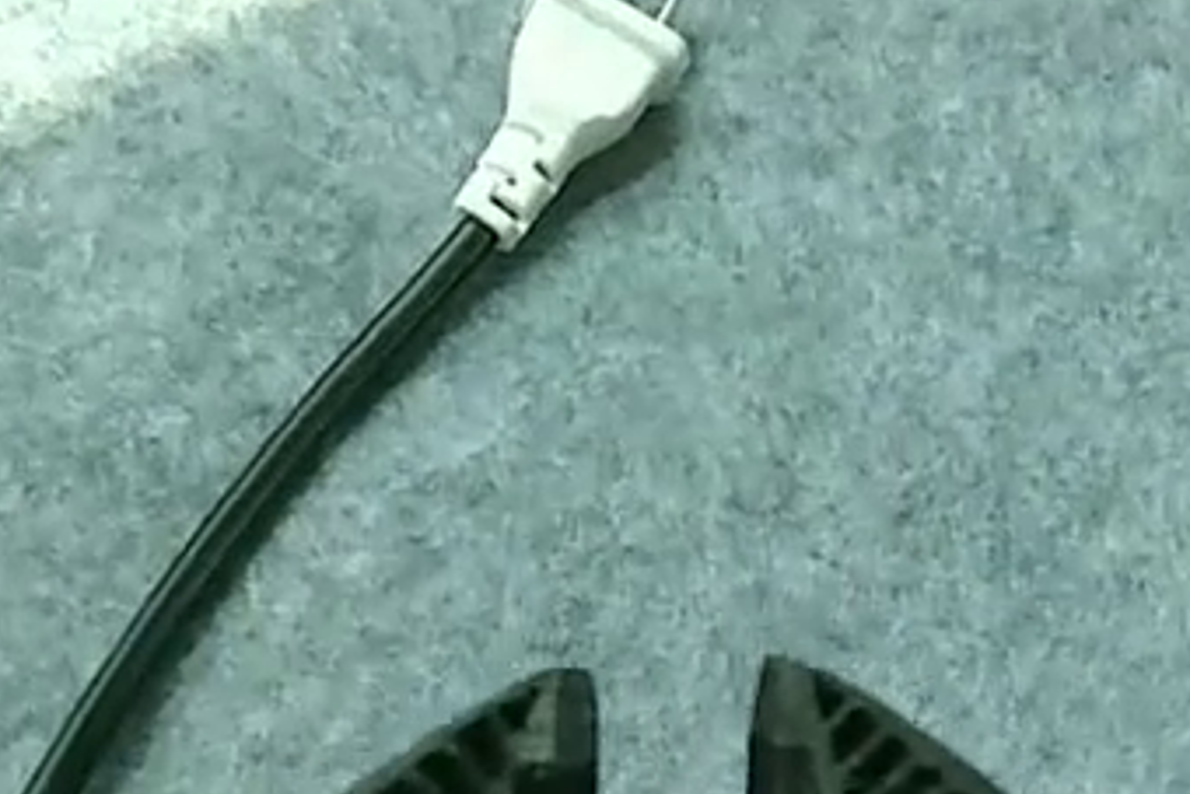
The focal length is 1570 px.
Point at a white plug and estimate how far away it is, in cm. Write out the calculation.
Location: (593, 57)
Edge pixels: (509, 69), (642, 113)
Size in the image = √((642 − 509)² + (113 − 69)²) = 140 px
True size ≈ 1.9 cm
Depth = focal length × true size / size in the image = 1570 × 1.9 / 140 = 21.3 cm
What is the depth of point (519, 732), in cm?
11.6
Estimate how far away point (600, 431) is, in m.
0.212
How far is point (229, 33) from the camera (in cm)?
21.9
